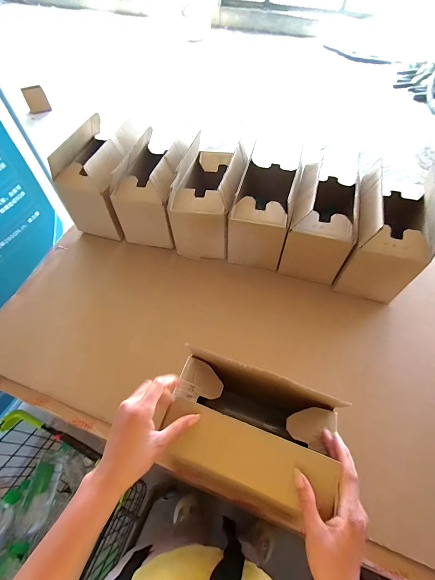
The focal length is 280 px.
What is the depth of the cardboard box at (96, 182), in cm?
75.0
